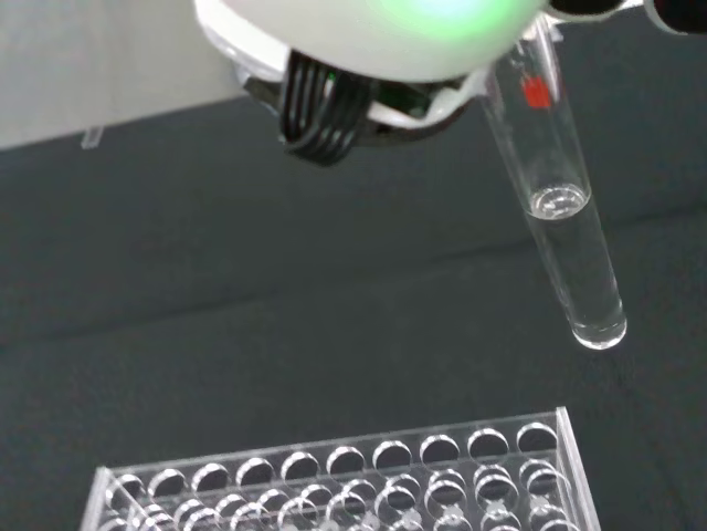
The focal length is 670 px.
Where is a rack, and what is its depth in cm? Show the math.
Position in the image: (354, 482)
Edges: (96, 469), (583, 469)
Size in pixels = 583 - 96 = 487 px
True size ≈ 25.1 cm
Distance = focal length · true size / size in pixels = 670 · 25.1 / 487 = 34.5 cm
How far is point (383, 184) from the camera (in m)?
0.609
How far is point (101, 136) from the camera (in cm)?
77.0
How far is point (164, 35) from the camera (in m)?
0.857
